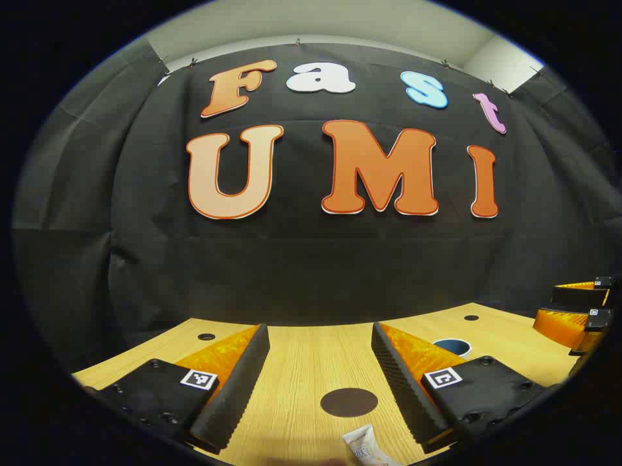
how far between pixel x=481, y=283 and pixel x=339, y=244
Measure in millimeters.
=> 621 millimeters
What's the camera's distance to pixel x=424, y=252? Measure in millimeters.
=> 589 millimeters
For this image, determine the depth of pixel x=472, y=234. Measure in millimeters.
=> 586 millimeters
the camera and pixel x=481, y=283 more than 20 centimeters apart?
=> Yes
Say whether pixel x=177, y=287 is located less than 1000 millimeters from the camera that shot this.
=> Yes
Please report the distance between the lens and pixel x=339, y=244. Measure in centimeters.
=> 57.0 centimeters
